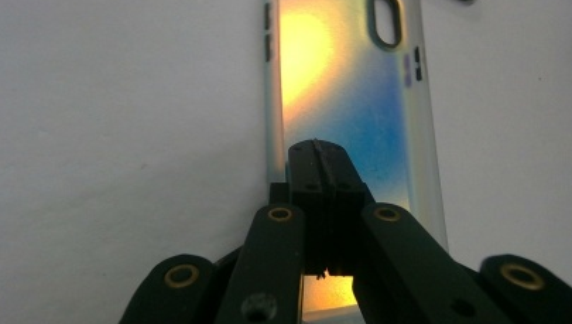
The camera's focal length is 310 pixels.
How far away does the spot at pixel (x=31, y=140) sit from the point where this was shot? Somewhere near 0.085 m.
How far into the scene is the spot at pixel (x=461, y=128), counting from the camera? The spot at pixel (x=461, y=128) sits about 0.156 m away.
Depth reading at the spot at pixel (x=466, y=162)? Approximately 0.153 m.
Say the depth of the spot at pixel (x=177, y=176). Its depth is about 0.099 m.
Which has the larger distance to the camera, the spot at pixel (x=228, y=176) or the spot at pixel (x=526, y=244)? The spot at pixel (x=526, y=244) is further away.
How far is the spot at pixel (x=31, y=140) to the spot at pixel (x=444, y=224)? approx 0.158 m
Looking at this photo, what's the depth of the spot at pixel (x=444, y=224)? Close to 0.140 m.
